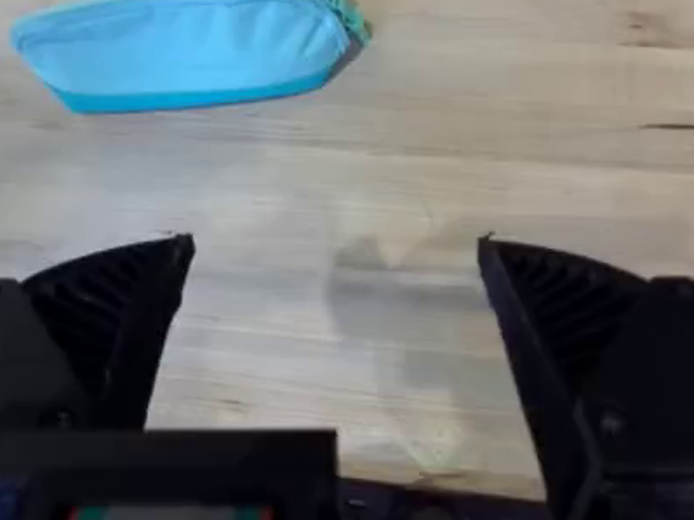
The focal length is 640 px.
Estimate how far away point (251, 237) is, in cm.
49.0
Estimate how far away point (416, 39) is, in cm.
48.7
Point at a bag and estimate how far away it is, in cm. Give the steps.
Position in the image: (192, 37)
Edge pixels: (25, 60), (366, 20)
Size in pixels = √((366 - 25)² + (60 - 20)²) = 343 px
Physical size ≈ 24.1 cm
Depth = focal length × physical size / size in pixels = 640 × 24.1 / 343 = 45.0 cm
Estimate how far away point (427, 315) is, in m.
0.47
